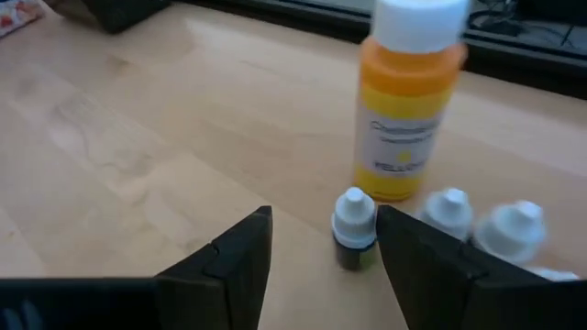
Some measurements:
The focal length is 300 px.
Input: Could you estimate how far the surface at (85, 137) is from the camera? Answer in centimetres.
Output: 21.9cm.
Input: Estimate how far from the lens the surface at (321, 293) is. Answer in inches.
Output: 5.1in.
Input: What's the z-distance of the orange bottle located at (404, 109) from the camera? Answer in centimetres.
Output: 10.5cm.
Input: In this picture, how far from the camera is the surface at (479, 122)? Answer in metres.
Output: 0.178m.
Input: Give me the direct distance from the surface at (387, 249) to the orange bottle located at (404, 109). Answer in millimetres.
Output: 49mm.
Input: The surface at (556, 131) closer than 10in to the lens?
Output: Yes.
